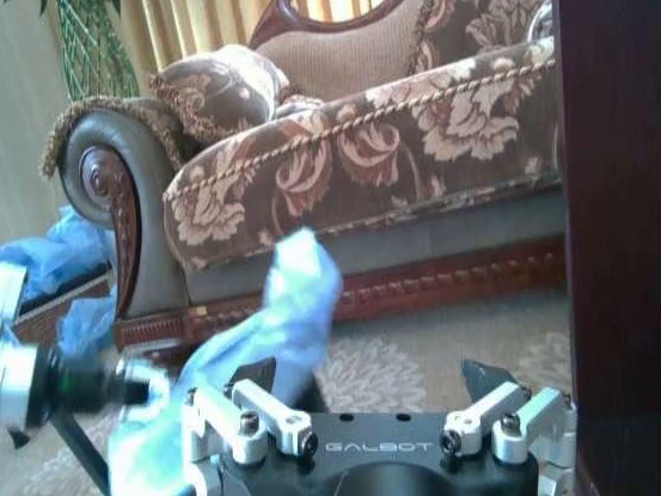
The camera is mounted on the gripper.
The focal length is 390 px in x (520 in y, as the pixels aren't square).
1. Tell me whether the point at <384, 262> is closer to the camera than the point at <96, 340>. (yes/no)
yes
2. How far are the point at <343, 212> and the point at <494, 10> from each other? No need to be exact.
0.8 m
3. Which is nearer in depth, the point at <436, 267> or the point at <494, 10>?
the point at <436, 267>
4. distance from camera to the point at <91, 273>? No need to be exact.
1.6 m
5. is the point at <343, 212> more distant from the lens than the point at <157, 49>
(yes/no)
no
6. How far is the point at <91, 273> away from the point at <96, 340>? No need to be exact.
0.2 m
